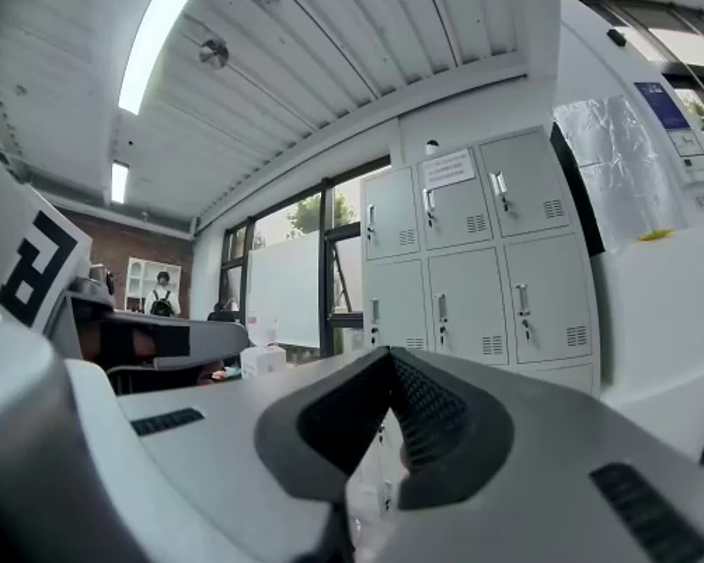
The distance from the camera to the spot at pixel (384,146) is 173.2 centimeters.
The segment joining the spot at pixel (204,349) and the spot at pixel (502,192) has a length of 90.5 centimeters.
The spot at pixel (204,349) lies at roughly 14.4 centimeters from the camera.
